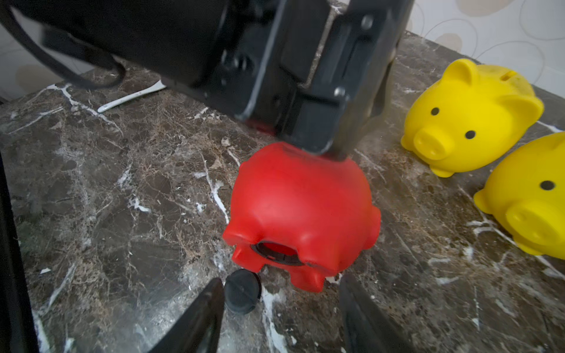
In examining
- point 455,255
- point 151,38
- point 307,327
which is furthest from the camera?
point 455,255

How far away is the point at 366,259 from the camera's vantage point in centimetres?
20.0

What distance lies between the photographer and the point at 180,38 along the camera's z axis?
0.214 ft

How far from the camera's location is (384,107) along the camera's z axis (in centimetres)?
11.8

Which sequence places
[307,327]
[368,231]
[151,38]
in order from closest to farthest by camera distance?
[151,38] < [368,231] < [307,327]

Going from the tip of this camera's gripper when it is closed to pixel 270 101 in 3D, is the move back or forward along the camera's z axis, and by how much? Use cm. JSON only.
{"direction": "back", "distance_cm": 2.8}

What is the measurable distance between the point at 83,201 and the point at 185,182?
116 millimetres

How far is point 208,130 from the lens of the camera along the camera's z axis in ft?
0.939

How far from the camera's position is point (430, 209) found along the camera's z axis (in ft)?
0.749

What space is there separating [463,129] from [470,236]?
0.110 metres

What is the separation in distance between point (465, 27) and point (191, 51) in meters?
0.579

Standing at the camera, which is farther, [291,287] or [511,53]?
[511,53]

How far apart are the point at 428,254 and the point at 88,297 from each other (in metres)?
0.333

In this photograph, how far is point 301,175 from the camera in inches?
4.68

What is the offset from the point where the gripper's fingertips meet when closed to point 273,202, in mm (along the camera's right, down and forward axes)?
(-5, -36, 17)

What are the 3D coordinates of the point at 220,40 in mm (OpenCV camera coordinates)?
(-22, -46, 71)

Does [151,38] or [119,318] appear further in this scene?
[119,318]

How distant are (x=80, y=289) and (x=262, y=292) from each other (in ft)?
0.563

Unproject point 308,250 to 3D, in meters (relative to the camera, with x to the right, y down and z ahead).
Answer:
(0.015, 0.040, 0.112)

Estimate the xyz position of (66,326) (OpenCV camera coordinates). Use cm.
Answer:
(-18.7, 12.3, 17.2)

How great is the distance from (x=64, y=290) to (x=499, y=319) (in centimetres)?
40.0

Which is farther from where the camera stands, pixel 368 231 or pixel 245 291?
pixel 245 291

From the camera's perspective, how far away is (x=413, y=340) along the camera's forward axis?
168 mm

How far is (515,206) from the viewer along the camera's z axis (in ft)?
0.573

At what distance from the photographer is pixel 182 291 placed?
0.186 metres

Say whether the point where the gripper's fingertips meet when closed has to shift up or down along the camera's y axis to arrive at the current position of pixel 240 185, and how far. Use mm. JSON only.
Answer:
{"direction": "up", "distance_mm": 45}

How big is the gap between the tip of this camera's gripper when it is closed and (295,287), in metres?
0.105
